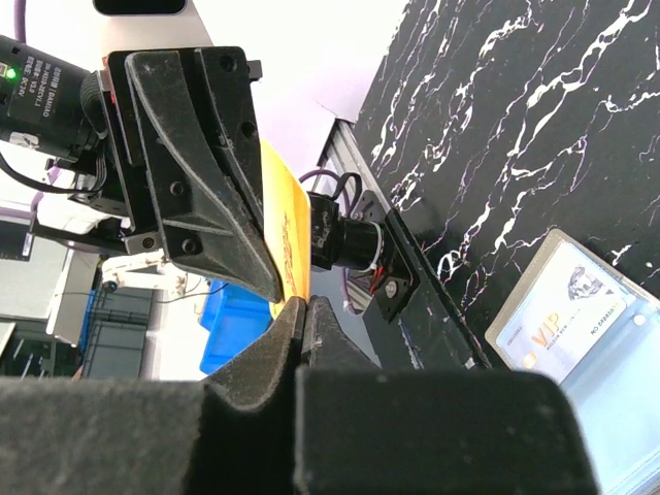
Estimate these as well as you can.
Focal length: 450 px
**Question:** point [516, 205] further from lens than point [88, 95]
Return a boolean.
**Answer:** true

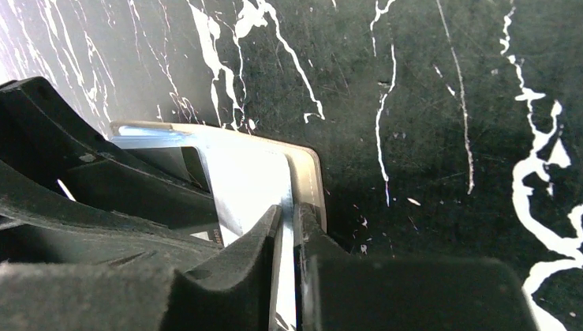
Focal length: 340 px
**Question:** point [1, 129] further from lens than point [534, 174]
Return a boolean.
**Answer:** true

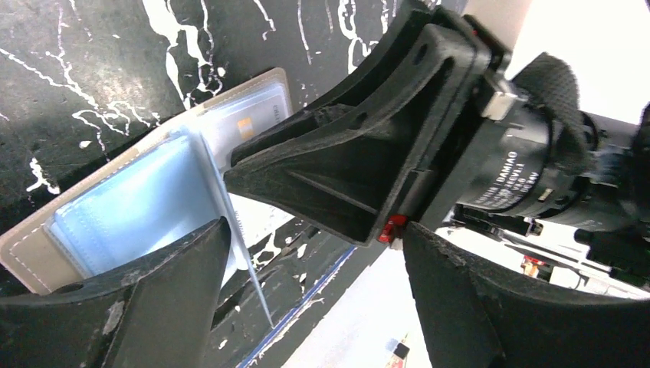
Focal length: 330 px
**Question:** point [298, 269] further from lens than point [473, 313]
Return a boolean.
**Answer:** true

